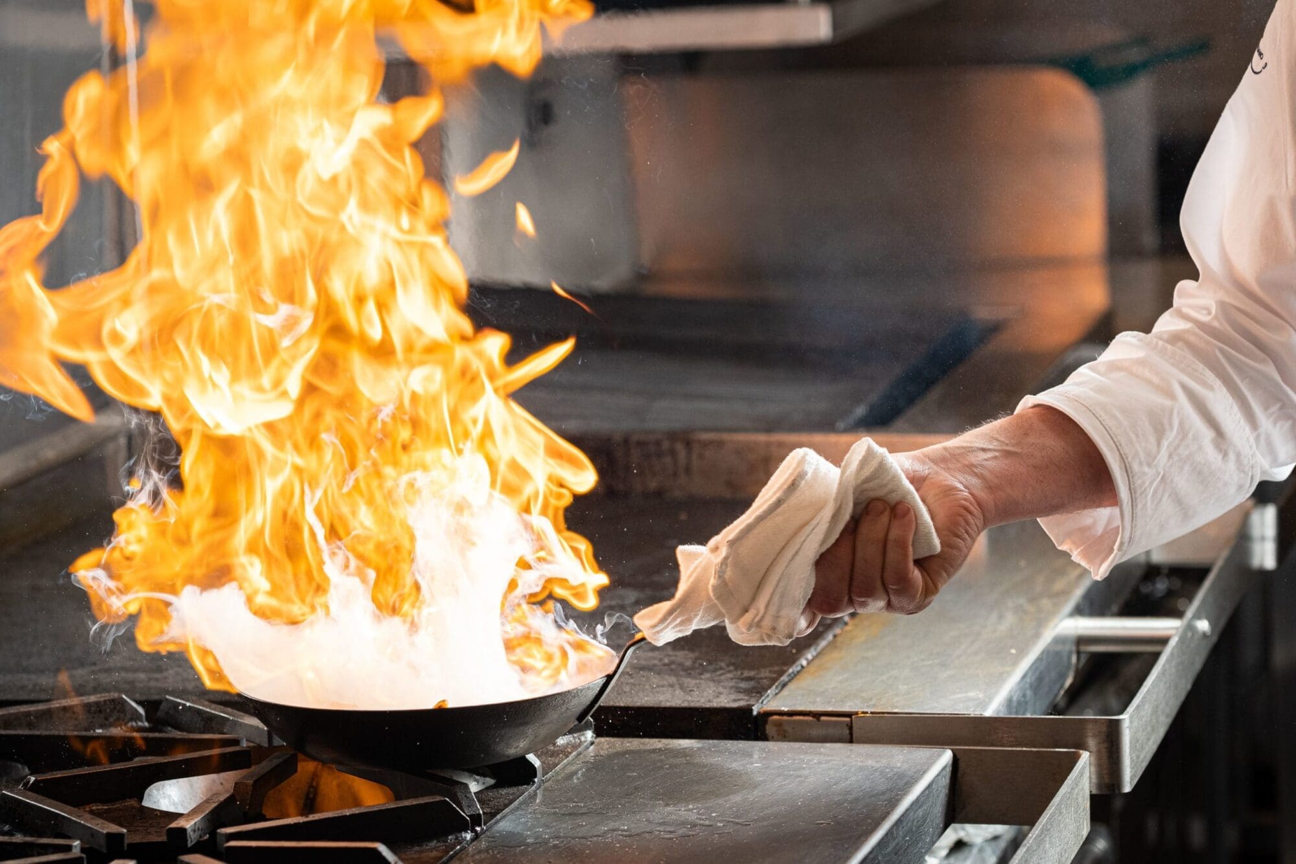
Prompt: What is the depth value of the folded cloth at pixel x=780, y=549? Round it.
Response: 5 feet.

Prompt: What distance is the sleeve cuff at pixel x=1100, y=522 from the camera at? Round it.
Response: 6 feet.

